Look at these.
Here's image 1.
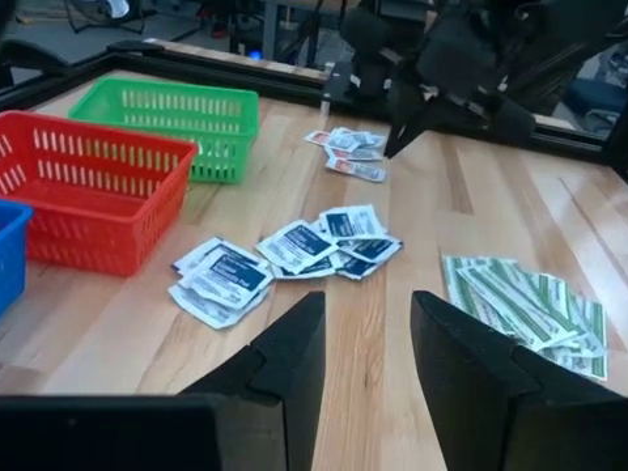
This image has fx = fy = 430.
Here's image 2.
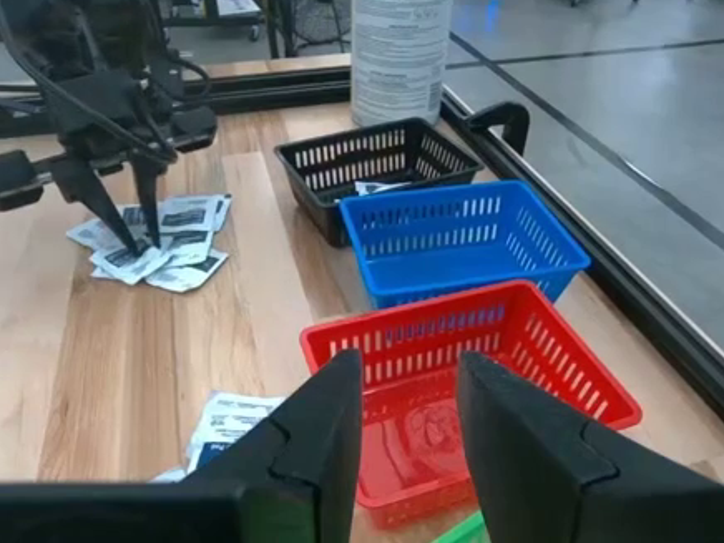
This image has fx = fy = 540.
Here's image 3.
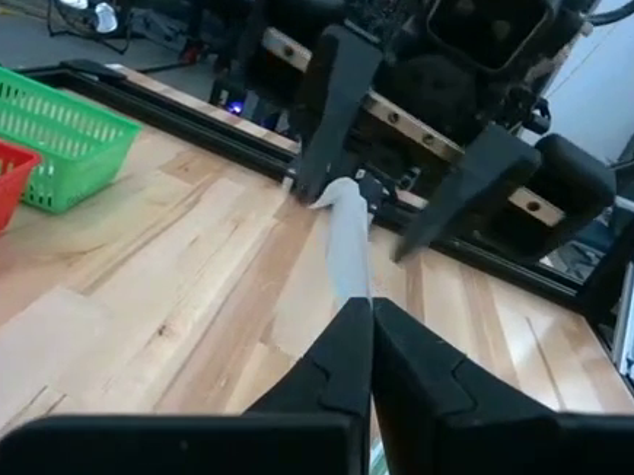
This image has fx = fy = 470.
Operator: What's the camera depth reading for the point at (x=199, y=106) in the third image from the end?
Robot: 45.4 centimeters from the camera.
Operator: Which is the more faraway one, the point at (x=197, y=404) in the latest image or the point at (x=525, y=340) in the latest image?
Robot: The point at (x=525, y=340) in the latest image is further away.
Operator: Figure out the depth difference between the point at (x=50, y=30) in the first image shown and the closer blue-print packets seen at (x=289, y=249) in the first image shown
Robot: By about 311.1 centimeters.
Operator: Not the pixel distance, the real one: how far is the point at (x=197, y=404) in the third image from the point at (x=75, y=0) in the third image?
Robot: I'd say 433.5 centimeters.
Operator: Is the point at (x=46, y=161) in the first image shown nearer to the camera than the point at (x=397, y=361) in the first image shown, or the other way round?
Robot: The point at (x=397, y=361) in the first image shown is nearer.
